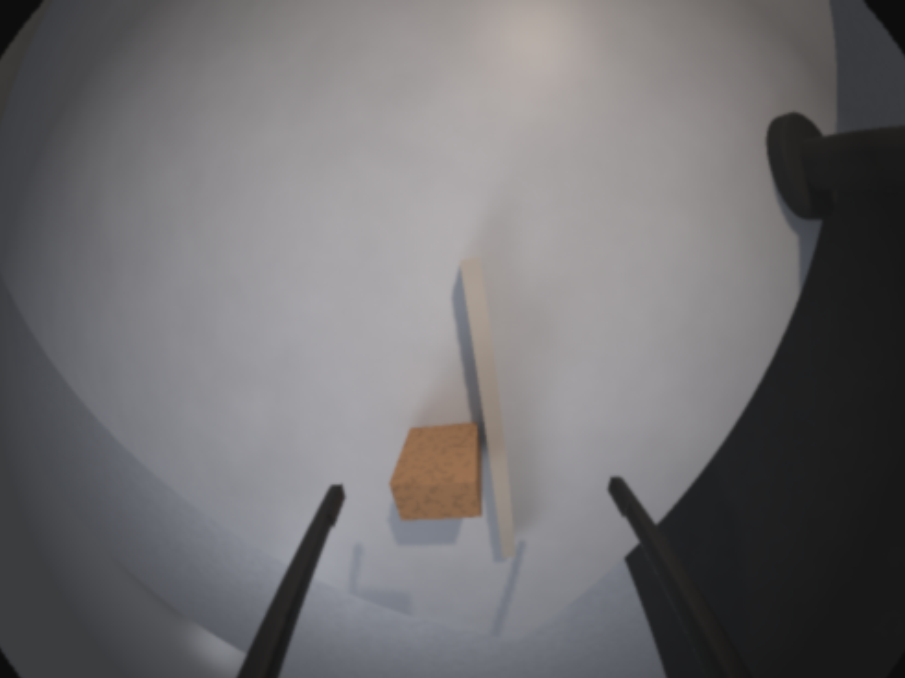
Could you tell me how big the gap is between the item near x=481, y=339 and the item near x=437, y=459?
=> Around 0.6 centimetres
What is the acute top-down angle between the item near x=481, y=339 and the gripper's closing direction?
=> Around 81 deg
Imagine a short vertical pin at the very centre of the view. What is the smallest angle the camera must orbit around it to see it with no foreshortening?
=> Around 75 deg
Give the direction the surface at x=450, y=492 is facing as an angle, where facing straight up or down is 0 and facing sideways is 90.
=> Around 1 deg
